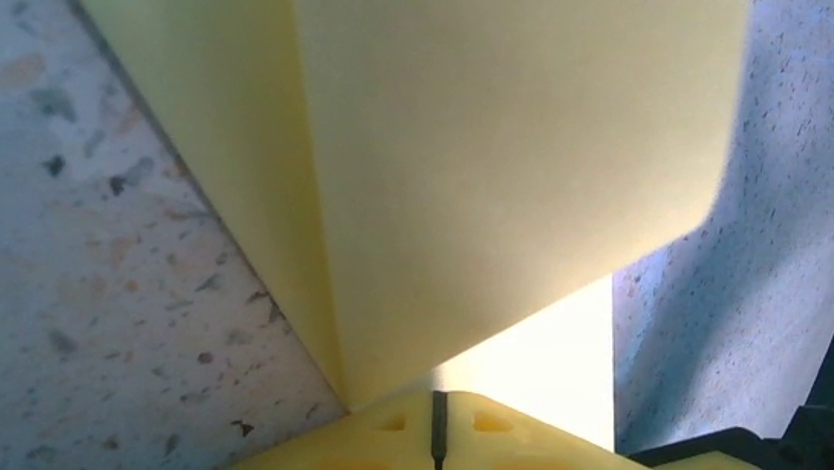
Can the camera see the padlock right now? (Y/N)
N.
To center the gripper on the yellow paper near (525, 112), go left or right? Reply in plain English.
My answer: right.
